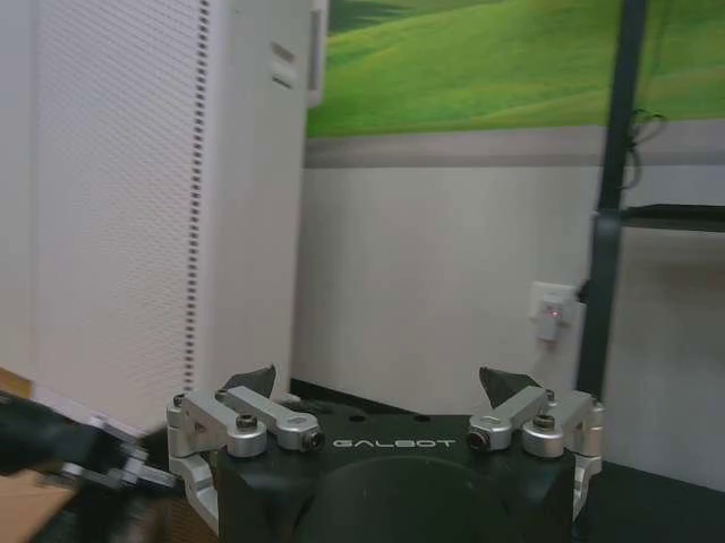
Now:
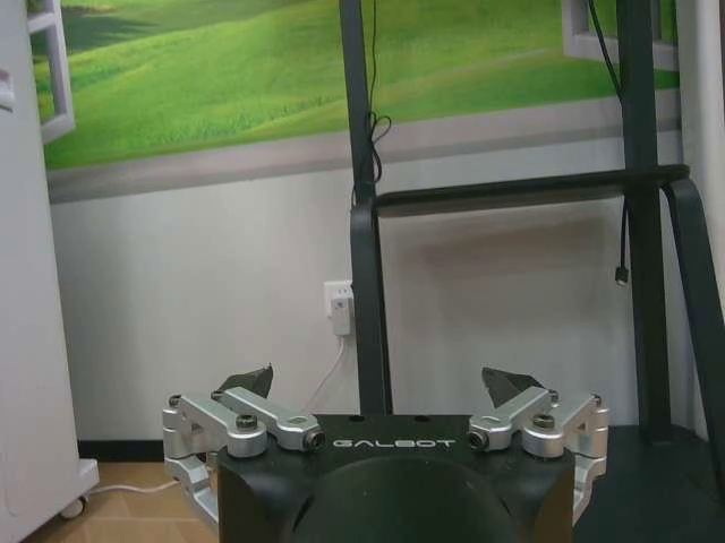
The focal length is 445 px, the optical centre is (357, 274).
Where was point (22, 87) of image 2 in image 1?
[300, 66]
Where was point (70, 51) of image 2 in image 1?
[330, 33]
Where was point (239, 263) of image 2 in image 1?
[449, 247]
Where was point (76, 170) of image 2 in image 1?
[316, 141]
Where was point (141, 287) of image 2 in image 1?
[353, 254]
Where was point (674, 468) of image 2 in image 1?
out of view
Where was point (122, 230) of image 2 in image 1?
[346, 199]
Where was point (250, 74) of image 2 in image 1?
[496, 59]
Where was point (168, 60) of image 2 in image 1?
[415, 43]
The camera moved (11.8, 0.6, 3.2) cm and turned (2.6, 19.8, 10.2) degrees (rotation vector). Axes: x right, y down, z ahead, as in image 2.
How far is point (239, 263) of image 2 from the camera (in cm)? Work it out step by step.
Match in image 1: (449, 247)
Lens distortion: small
With the camera's turn undone = (449, 247) rotated by (-2.6, -19.8, -10.2) degrees = (290, 265)
Shift in x = 290 − 239 = 51 px
Pixels from centre = 290 − 357 = -67 px
Depth = (focal length × move right − pixels from centre × move ahead) ÷ shift = (445 × 11.8 − (-67) × 3.2) ÷ 51 = (5251 − (-214.4)) ÷ 51 = 5465.4 ÷ 51 = 107.2 cm
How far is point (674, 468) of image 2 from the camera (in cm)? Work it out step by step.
Match in image 1: out of view, so can't triangulate
Depth ≈ 75.4 cm
